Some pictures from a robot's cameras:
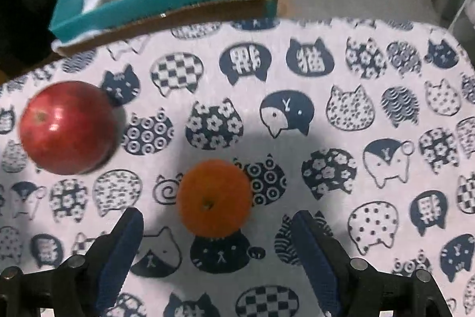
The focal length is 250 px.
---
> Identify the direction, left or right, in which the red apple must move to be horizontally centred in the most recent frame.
right
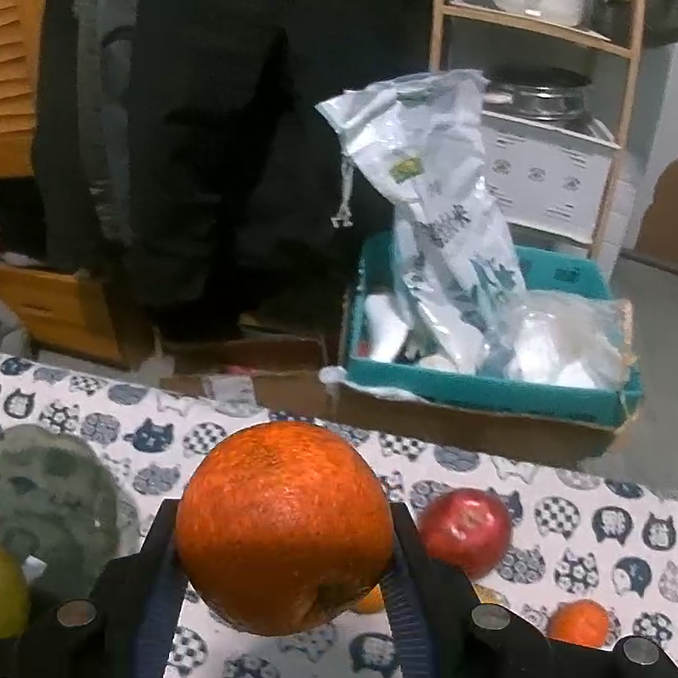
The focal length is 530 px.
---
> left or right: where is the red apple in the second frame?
right
